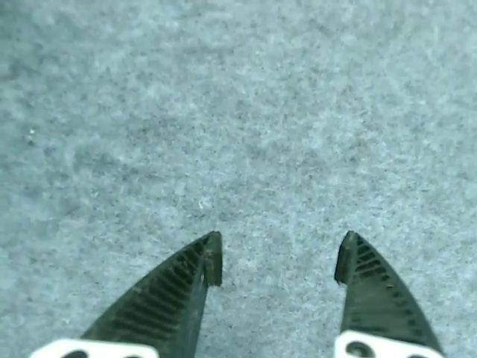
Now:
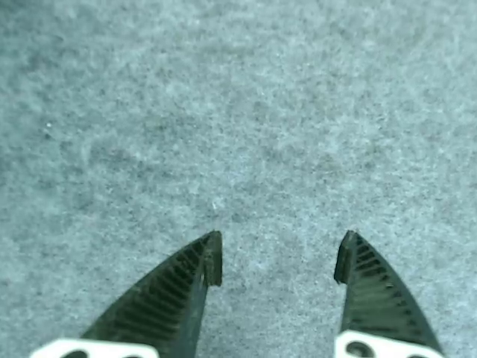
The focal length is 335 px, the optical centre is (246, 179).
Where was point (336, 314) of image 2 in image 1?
[328, 309]
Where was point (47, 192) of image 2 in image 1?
[33, 199]
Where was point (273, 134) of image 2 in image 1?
[257, 132]
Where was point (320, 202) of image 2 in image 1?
[306, 198]
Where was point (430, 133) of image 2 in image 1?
[414, 125]
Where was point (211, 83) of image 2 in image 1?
[192, 84]
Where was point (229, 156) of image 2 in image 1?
[213, 155]
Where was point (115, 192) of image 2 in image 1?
[100, 195]
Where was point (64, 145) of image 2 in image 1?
[48, 151]
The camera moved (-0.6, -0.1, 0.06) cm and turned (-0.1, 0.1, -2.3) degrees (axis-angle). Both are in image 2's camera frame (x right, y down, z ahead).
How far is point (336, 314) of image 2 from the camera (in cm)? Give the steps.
Match in image 1: (328, 309)
Lens distortion: small
Corrected for the turn = (328, 309) rotated by (0.1, -0.1, 2.3) degrees = (322, 311)
Disparity in x = 322 - 336 = -14 px
Pixels from centre = 322 - 246 = 76 px
Depth = (focal length * move right - pixels from centre * move ahead) / disparity = (335 * (-0.6) - 76 * 0.06) / (-14) = (-201 - 4.56) / (-14) = -205.56 / (-14) = 14.7 cm
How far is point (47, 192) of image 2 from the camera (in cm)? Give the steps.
Match in image 1: (33, 199)
Lens distortion: small
Corrected for the turn = (33, 199) rotated by (0.1, -0.1, 2.3) degrees = (32, 190)
Disparity in x = 32 - 47 = -15 px
Pixels from centre = 32 - 246 = -214 px
Depth = (focal length * move right - pixels from centre * move ahead) / disparity = (335 * (-0.6) - (-214) * 0.06) / (-15) = (-201 - (-12.84)) / (-15) = -188.16 / (-15) = 12.5 cm
